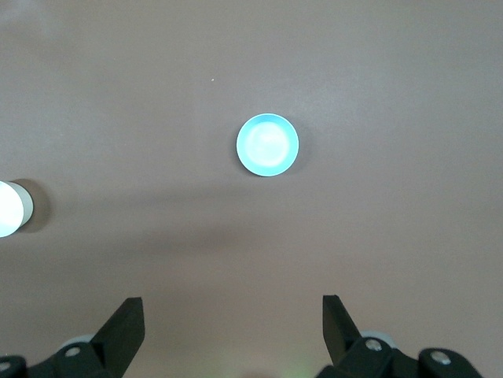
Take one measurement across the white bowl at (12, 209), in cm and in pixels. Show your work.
Actual span ≈ 9.3 cm
Edge pixels: (16, 184), (16, 230)
Apparent span = 230 - 184 = 46 px
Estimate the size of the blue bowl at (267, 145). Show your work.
Actual span ≈ 12.5 cm
Edge pixels: (267, 113), (267, 176)
Apparent span = 176 - 113 = 63 px
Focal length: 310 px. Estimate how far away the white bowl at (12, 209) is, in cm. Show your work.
Depth = focal length * actual span / apparent span = 310 * 9.3 / 46 = 62.7 cm
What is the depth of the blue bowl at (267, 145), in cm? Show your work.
Depth = focal length * actual span / apparent span = 310 * 12.5 / 63 = 61.5 cm
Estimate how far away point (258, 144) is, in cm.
62.9
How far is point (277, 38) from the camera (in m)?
0.603
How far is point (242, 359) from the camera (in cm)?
71.3
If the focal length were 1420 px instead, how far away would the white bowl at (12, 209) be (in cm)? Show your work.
Depth = focal length * actual span / apparent span = 1420 * 9.3 / 46 = 287.1 cm
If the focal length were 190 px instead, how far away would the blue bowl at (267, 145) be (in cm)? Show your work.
Depth = focal length * actual span / apparent span = 190 * 12.5 / 63 = 37.7 cm
